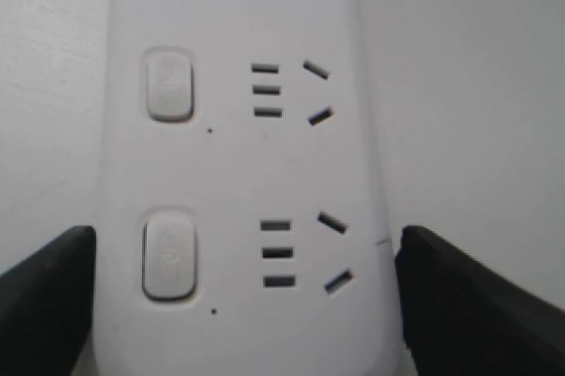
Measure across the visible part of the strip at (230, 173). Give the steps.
Actual size ≈ 6.9 cm
Endpoints: (101, 173), (379, 173)
Apparent size = 379 - 101 = 278 px
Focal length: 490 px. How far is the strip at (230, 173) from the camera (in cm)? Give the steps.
Depth = focal length × actual size / apparent size = 490 × 6.9 / 278 = 12.2 cm
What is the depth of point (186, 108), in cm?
12.0
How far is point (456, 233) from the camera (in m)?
0.152
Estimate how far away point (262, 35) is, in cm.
13.1
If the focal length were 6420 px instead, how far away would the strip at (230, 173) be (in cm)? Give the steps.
Depth = focal length × actual size / apparent size = 6420 × 6.9 / 278 = 159.3 cm
